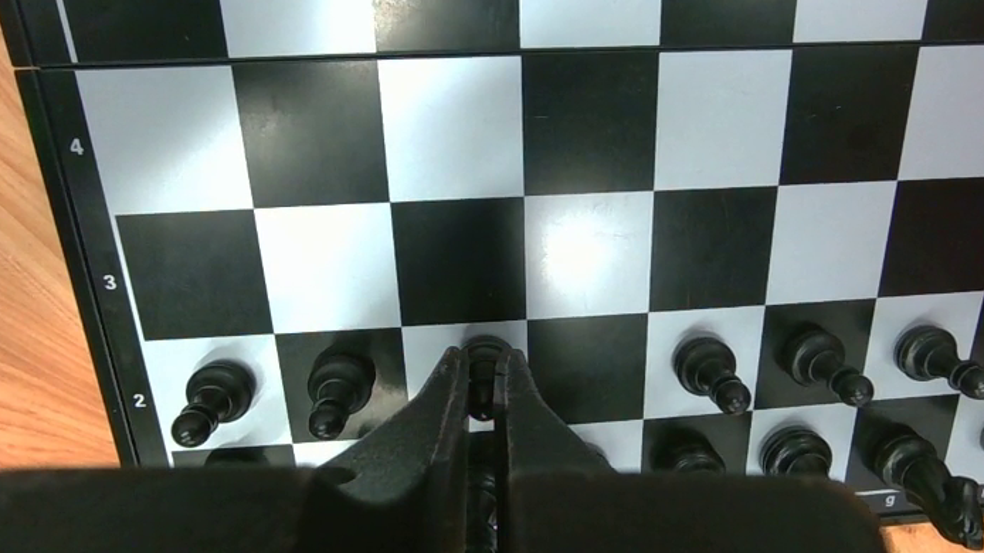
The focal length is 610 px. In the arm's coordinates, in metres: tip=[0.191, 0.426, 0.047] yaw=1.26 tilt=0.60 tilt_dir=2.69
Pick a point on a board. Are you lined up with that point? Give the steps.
Board: at (583, 132)
Spot straight below the gripper: (486, 350)
Gap right in the picture ≈ 0.024 m
Gap up in the picture ≈ 0.054 m
Picture right, in the arm's axes = (cos(yaw), sin(yaw)) = (cos(1.26), sin(1.26)) = (0.306, 0.952)
Picture up, in the arm's axes = (-sin(yaw), cos(yaw)) = (-0.952, 0.306)
Move = gap right * picture right + gap up * picture up = 0.024 * (0.306, 0.952) + 0.054 * (-0.952, 0.306) = (-0.044, 0.039) m
New position = tip + move = (0.191, 0.426) + (-0.044, 0.039) = (0.147, 0.465) m
Length of the move = sqrt((-0.044)^2 + 0.039^2) = 0.059 m
Lined up (within 0.02 m)? 0.059 >= 0.02, so no
